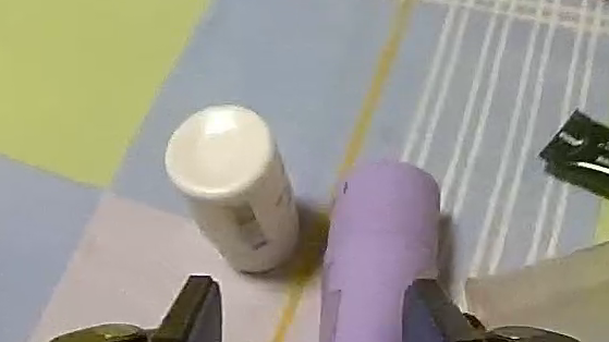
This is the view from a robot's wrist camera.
Shifting my gaze from the lilac tube to the white bottle at [233, 187] in this shot, do my eyes move left or right?
A. right B. left
B
If the white bottle at [233, 187] slid steadily rightward across the picture while the lilac tube stayed put, would their side-to-side gap shrink at first?
A. yes B. no
A
